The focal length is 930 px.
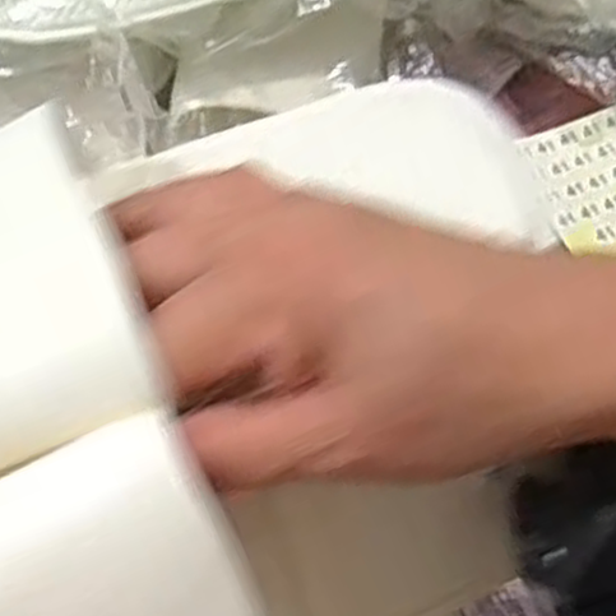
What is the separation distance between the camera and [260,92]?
483 millimetres

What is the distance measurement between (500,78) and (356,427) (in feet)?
1.188

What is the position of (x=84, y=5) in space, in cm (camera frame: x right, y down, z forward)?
(-10.3, -13.3, 44.2)

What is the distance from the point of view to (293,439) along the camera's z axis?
217mm

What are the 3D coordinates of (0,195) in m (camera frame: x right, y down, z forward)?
(-0.088, -0.032, 0.265)

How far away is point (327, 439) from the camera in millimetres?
217

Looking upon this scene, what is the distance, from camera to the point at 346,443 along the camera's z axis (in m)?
0.217

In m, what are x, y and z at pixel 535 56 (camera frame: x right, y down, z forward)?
(0.112, -0.123, 0.541)

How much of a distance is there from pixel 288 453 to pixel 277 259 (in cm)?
4.5

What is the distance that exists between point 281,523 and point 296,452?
5.5cm

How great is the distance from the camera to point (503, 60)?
53.7cm

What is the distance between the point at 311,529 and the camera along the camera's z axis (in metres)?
0.266

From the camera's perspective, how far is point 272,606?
0.268 metres

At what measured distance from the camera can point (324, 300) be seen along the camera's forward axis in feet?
0.682

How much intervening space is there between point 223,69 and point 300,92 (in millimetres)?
42

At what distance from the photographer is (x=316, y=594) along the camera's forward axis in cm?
27.1
